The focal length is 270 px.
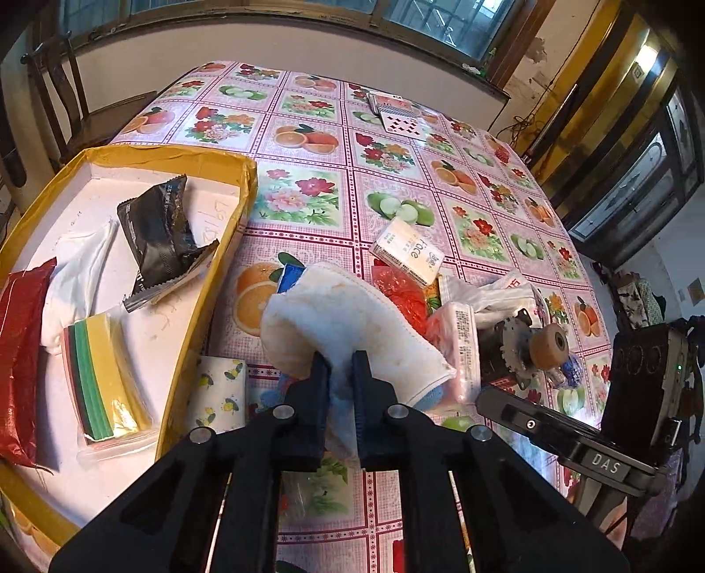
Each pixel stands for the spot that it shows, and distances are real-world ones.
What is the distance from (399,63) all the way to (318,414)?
1.375 m

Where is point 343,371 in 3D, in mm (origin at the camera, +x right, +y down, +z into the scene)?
(2, 36, 116)

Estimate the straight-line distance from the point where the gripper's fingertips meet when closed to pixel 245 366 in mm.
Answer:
65

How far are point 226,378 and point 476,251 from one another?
308 mm

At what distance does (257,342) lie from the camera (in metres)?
0.191

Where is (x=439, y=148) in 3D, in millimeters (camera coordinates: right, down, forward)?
(187, -262, 436)

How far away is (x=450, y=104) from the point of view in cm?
107.3

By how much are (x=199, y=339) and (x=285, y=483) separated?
11.0 centimetres

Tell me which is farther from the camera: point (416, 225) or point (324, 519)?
point (416, 225)

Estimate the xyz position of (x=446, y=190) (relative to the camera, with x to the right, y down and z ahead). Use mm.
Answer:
(158, -144, 359)

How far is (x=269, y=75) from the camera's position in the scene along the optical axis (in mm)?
427

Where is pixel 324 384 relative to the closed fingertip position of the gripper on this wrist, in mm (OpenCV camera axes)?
(-5, 1, -34)

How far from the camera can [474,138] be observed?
0.535 m

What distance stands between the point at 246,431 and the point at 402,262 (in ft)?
0.661

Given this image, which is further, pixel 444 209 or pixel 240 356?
pixel 444 209

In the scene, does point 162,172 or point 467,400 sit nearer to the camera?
point 467,400

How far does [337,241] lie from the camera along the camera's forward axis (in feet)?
0.838

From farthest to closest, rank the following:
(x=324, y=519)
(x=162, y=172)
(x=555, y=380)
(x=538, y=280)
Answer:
1. (x=538, y=280)
2. (x=555, y=380)
3. (x=162, y=172)
4. (x=324, y=519)

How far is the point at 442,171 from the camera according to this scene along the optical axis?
38.9cm

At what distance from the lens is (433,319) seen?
7.94 inches

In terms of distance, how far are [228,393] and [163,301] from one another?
3.17 inches

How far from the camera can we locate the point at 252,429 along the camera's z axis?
7.1 centimetres

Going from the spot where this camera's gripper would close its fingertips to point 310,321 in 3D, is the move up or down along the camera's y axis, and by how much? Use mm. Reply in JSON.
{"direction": "up", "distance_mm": 20}

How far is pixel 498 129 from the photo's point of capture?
1.165 m

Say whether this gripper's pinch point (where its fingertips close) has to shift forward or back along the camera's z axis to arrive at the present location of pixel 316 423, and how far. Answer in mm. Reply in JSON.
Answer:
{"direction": "back", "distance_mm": 54}

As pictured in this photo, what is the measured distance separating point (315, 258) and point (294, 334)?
126 mm

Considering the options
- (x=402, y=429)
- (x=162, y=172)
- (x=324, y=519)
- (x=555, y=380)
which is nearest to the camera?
(x=402, y=429)
